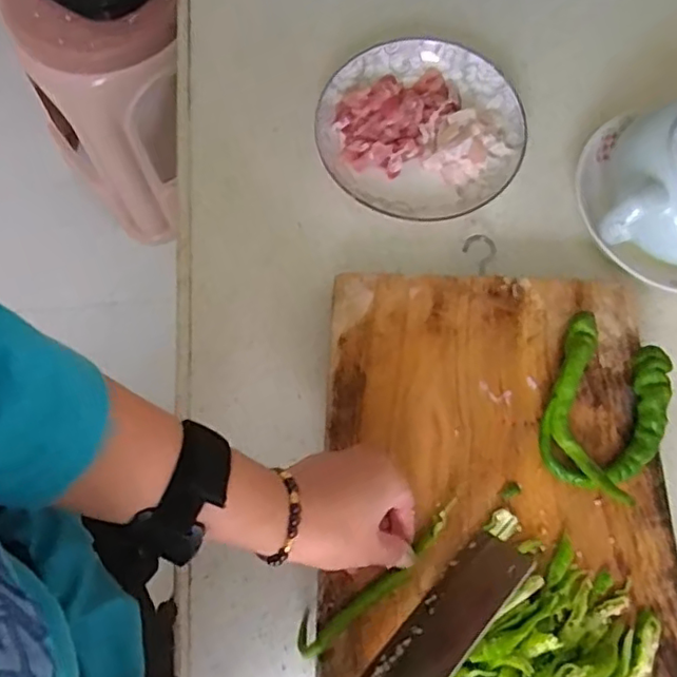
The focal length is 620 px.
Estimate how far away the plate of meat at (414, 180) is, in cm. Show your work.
Edges: (313, 129), (526, 129)
Actual size ~ 18.7 cm
Apparent size = 526 - 313 = 213 px
Depth = focal length * actual size / apparent size = 620 * 18.7 / 213 = 54.4 cm
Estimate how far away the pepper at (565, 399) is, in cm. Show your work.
Edges: (580, 311), (620, 503)
Actual size ~ 14.0 cm
Apparent size = sqrt((620 - 580)**2 + (503 - 311)**2) = 196 px
Depth = focal length * actual size / apparent size = 620 * 14.0 / 196 = 44.3 cm
